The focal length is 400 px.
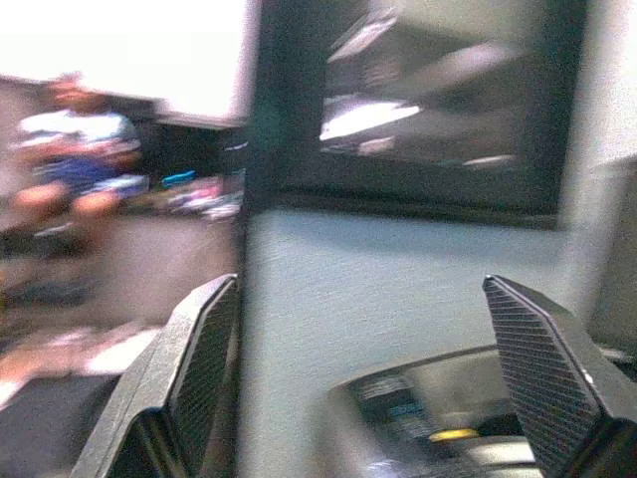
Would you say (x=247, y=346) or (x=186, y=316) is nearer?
(x=186, y=316)

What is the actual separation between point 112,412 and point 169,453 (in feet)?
0.040

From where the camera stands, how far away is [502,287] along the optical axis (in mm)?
106

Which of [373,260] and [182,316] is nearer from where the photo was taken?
[182,316]

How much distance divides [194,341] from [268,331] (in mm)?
471

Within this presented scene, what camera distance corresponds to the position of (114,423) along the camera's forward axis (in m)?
0.067

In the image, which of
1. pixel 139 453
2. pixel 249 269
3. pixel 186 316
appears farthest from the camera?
pixel 249 269

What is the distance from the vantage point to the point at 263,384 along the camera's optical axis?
1.786 ft

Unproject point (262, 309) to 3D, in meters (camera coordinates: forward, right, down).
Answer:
(0.533, -0.076, 0.099)

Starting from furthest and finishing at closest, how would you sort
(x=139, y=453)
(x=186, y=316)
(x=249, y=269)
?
(x=249, y=269)
(x=186, y=316)
(x=139, y=453)

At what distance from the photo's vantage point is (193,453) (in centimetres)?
7.6

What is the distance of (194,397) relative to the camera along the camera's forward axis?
78 mm

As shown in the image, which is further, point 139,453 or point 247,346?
point 247,346

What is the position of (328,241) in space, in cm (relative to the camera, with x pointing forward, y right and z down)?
(54.9, 1.3, 0.9)

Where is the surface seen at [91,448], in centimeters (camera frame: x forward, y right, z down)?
(6.6, -3.8, 3.5)

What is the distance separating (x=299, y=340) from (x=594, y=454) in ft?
1.633

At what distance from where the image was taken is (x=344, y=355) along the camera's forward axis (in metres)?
0.568

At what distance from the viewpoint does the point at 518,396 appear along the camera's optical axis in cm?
9.5

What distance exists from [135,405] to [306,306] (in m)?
0.482

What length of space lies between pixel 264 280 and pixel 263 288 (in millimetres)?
11

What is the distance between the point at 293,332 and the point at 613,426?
19.50 inches

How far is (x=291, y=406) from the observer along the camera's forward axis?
1.824 feet

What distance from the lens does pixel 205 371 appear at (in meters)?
0.084
